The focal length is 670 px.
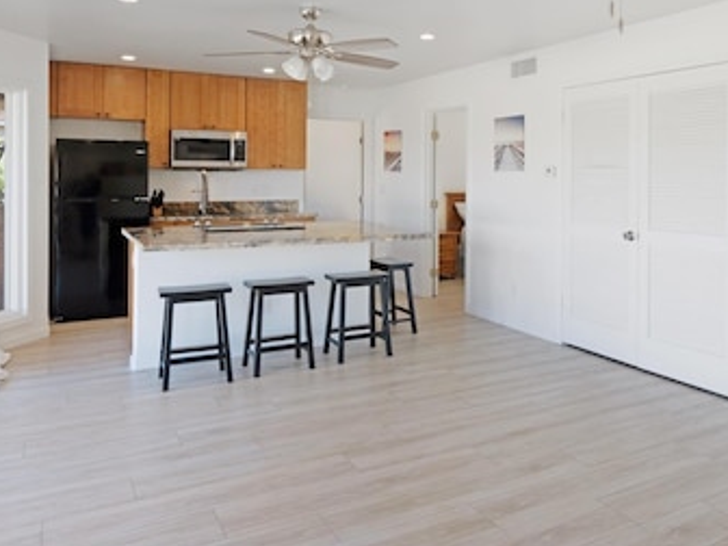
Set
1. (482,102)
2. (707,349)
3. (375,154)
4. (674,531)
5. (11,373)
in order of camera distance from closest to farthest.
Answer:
(674,531)
(707,349)
(11,373)
(482,102)
(375,154)

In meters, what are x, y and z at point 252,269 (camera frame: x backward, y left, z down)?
(-5.35, 0.84, -0.04)

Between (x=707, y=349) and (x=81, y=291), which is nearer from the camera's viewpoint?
(x=707, y=349)

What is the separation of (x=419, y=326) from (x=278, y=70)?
298 cm

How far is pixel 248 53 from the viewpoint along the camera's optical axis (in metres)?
5.78

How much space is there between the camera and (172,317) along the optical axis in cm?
469

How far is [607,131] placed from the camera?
488 centimetres

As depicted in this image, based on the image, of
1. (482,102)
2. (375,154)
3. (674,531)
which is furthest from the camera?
(375,154)

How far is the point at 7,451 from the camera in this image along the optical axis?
3.69 meters

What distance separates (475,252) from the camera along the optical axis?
674 centimetres

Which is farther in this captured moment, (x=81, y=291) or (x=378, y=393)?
(x=81, y=291)

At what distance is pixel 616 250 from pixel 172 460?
3345 mm

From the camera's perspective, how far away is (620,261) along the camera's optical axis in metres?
4.90

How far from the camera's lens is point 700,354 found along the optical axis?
4.29 meters

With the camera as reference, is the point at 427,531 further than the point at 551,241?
No

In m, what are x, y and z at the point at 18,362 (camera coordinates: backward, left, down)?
(-5.33, 2.49, 0.63)

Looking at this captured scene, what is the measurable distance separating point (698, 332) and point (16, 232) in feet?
17.6

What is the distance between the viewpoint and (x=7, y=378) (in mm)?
4926

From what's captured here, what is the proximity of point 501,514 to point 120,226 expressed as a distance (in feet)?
16.5

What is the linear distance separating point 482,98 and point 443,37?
1.34 m

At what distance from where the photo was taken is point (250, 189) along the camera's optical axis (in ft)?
26.1

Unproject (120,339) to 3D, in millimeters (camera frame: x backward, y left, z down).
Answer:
(-5968, 2001, 525)

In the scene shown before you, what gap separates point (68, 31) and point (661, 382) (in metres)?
5.12
